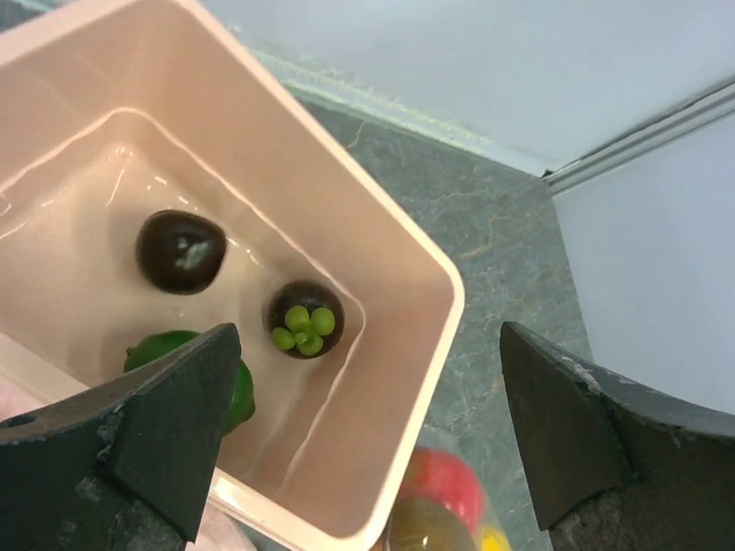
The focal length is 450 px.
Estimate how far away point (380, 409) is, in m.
0.302
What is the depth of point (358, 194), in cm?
31.7
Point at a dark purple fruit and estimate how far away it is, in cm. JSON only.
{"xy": [179, 247], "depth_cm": 31.4}
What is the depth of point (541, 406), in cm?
11.2
